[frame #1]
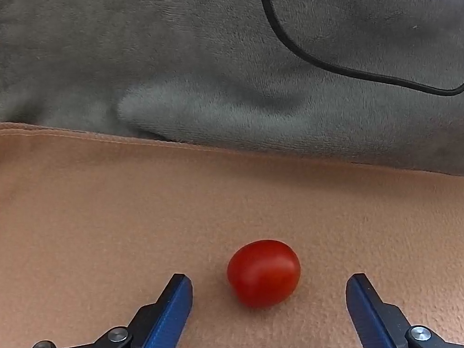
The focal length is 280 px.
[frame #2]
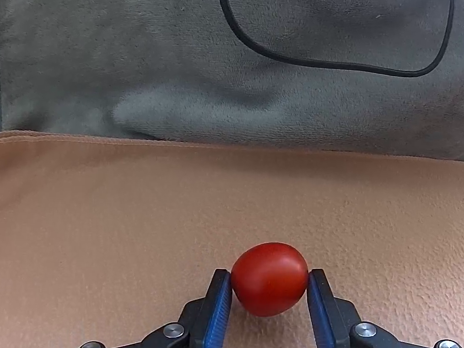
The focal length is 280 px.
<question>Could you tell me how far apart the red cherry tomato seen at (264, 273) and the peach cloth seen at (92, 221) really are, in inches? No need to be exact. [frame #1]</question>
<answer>approximately 4 in</answer>
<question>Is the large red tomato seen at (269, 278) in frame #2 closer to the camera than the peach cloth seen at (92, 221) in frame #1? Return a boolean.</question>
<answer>true</answer>
